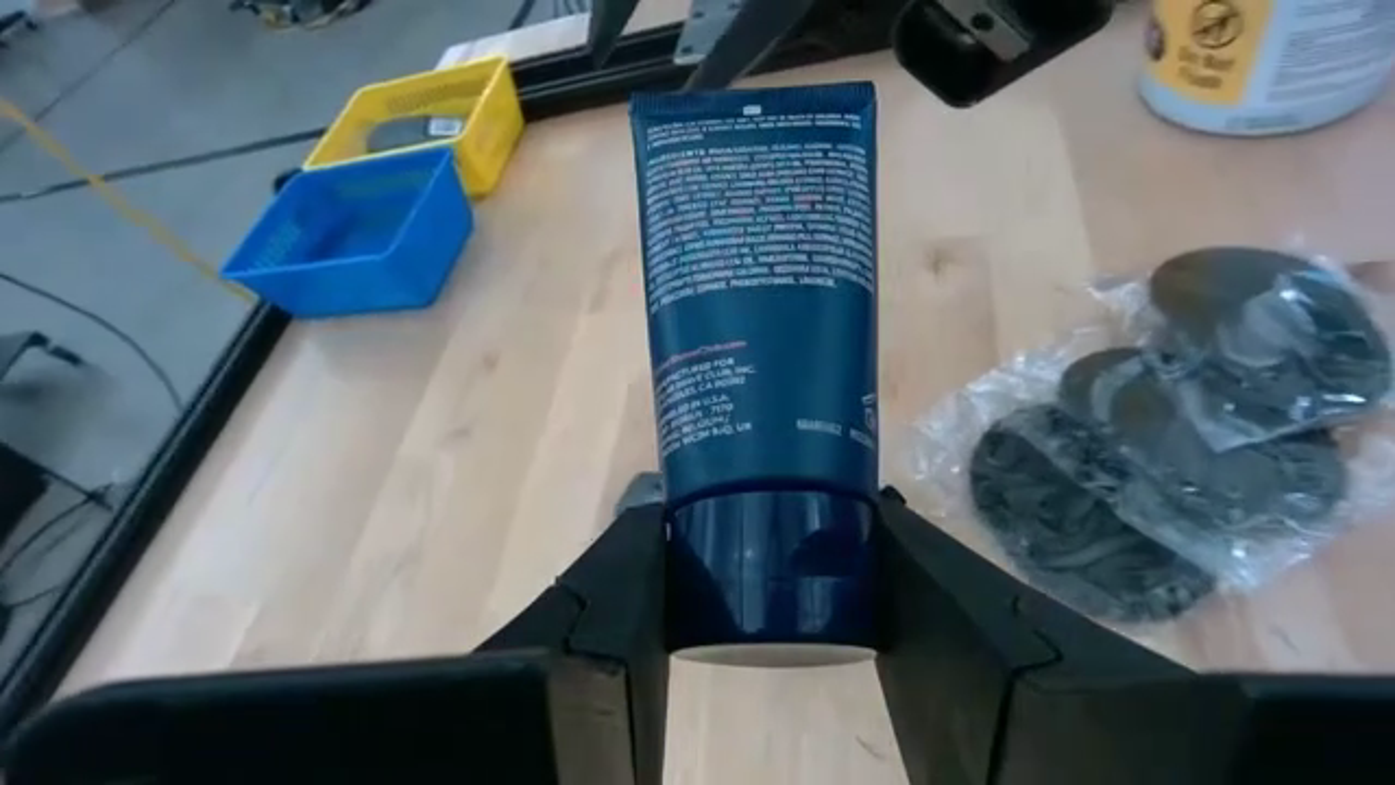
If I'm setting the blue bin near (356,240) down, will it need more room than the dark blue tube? yes
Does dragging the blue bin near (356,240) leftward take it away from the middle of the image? yes
